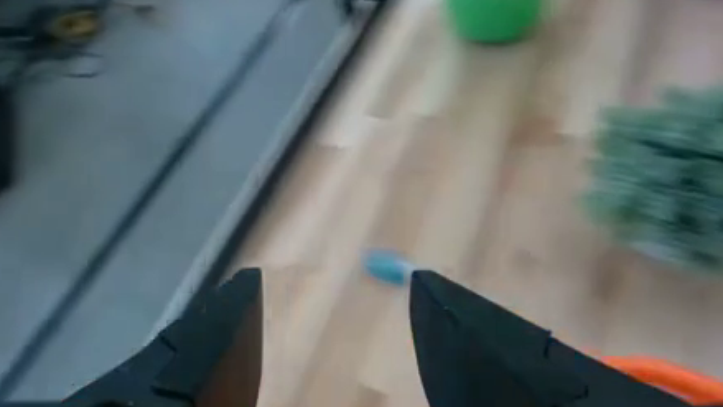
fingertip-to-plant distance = 14.3 inches
